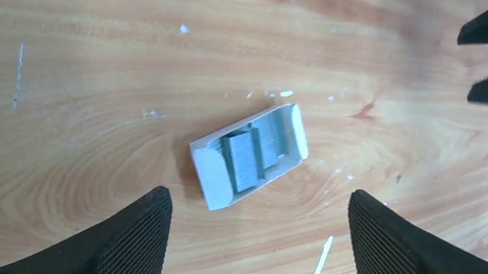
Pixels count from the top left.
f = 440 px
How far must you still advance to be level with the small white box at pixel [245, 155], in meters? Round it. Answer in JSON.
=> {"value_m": 0.05}
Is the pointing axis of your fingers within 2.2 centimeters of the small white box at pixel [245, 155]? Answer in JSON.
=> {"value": false}
